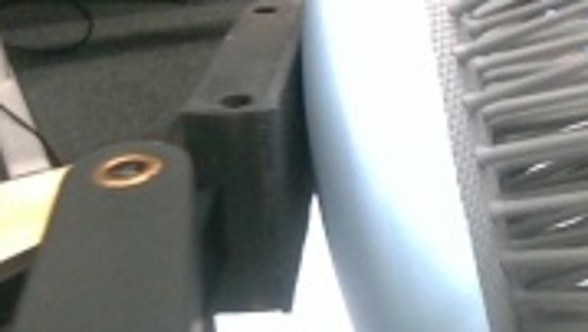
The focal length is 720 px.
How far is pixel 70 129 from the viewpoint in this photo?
1.581m

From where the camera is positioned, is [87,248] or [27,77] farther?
[27,77]

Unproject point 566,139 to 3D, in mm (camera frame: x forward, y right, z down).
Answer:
(89, 36, -3)

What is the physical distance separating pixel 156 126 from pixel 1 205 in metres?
1.236

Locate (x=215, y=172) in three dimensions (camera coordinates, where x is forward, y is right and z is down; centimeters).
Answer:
(8.6, -0.9, 0.1)

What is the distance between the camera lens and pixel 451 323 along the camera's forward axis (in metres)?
0.080

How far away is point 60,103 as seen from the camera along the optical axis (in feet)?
5.423

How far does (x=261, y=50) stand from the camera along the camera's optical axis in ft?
0.321

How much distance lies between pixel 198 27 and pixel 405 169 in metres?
1.925

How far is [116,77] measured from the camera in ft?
5.749

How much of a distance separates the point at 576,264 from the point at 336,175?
0.033 meters

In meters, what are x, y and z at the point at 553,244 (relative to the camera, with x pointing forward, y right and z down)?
(0.092, 0.035, 0.011)

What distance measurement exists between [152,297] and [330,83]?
3.5 centimetres

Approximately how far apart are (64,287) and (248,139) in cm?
2.6

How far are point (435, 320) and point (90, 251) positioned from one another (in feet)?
0.120

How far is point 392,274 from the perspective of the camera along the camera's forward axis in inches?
3.20

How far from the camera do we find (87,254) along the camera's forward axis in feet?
0.232

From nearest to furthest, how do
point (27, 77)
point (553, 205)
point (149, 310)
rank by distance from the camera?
point (149, 310), point (553, 205), point (27, 77)

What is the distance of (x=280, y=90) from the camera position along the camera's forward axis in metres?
0.087

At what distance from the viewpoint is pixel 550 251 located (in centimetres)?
9.0

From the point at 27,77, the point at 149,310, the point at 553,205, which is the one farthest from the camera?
the point at 27,77

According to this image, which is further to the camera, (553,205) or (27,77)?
(27,77)

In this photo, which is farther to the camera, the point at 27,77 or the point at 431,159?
the point at 27,77
